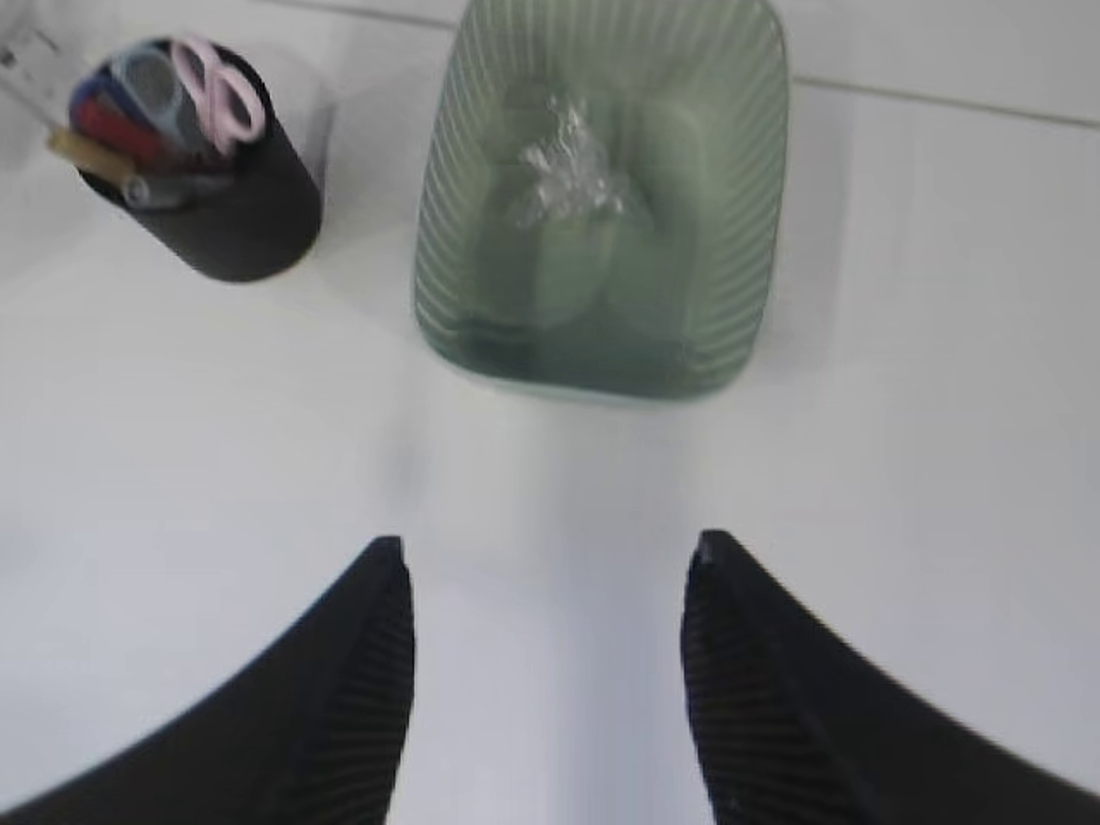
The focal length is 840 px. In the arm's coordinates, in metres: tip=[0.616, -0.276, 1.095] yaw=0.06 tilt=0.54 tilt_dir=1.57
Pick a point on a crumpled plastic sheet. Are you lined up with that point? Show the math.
Crumpled plastic sheet: pixel (566, 158)
Going straight down, the gripper lands at: (512, 496)
Gap right in the picture ≈ 0.030 m
Gap up in the picture ≈ 0.181 m
Picture right, in the arm's axes = (cos(yaw), sin(yaw)) = (cos(0.06), sin(0.06)) = (0.998, 0.060)
Picture up, in the arm's axes = (-sin(yaw), cos(yaw)) = (-0.060, 0.998)
Move = gap right * picture right + gap up * picture up = 0.030 * (0.998, 0.060) + 0.181 * (-0.060, 0.998) = (0.019, 0.182) m
New position = tip + move = (0.616, -0.276) + (0.019, 0.182) = (0.635, -0.094) m
Length of the move = sqrt(0.019^2 + 0.182^2) = 0.183 m
Lined up (within 0.02 m)? 0.183 >= 0.02, so no
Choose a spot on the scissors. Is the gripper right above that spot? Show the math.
Scissors: pixel (215, 90)
Going straight down, the gripper lands at: (512, 496)
Gap right in the picture ≈ -0.125 m
Gap up in the picture ≈ 0.172 m
Picture right, in the arm's axes = (cos(yaw), sin(yaw)) = (cos(0.06), sin(0.06)) = (0.998, 0.060)
Picture up, in the arm's axes = (-sin(yaw), cos(yaw)) = (-0.060, 0.998)
Move = gap right * picture right + gap up * picture up = -0.125 * (0.998, 0.060) + 0.172 * (-0.060, 0.998) = (-0.135, 0.164) m
New position = tip + move = (0.616, -0.276) + (-0.135, 0.164) = (0.481, -0.112) m
Length of the move = sqrt((-0.135)^2 + 0.164^2) = 0.212 m
Lined up (within 0.02 m)? 0.212 >= 0.02, so no
